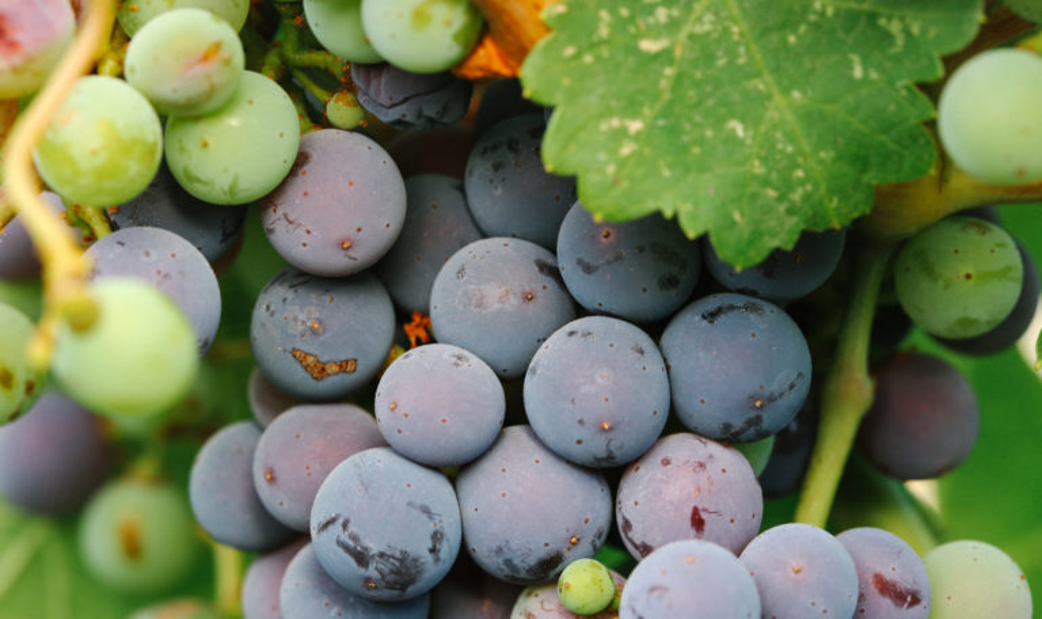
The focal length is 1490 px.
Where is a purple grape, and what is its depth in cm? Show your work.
Position in the image: (531, 509)
Edge pixels: (460, 473), (600, 546)
Apparent size = √((600 − 460)² + (546 − 473)²) = 158 px
Physical size ≈ 1.5 cm
Distance = focal length × physical size ÷ apparent size = 1490 × 1.5 ÷ 158 = 14.1 cm
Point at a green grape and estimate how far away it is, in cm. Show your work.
Position in the image: (128, 352)
Edge pixels: (64, 387), (186, 318)
Apparent size = √((186 − 64)² + (387 − 318)²) = 140 px
Physical size ≈ 1.0 cm
Distance = focal length × physical size ÷ apparent size = 1490 × 1.0 ÷ 140 = 10.6 cm
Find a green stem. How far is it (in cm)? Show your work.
Position in the image: (844, 387)
Edge pixels: (814, 523), (877, 240)
Apparent size = √((877 − 814)² + (523 − 240)²) = 290 px
Physical size ≈ 3.1 cm
Distance = focal length × physical size ÷ apparent size = 1490 × 3.1 ÷ 290 = 15.9 cm
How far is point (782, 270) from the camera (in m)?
0.146
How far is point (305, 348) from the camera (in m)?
0.153
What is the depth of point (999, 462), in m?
0.197
